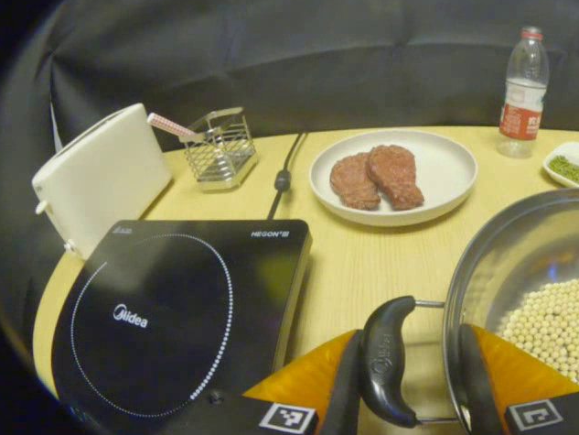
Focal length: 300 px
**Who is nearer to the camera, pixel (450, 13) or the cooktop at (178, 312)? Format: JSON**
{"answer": "cooktop at (178, 312)"}

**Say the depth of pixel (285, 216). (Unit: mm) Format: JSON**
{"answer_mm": 359}

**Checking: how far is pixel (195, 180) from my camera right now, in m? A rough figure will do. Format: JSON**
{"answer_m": 0.51}

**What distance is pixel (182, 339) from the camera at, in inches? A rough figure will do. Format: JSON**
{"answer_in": 7}

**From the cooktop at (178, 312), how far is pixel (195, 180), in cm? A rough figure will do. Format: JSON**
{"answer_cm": 35}

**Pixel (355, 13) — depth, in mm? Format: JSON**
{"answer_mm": 370}

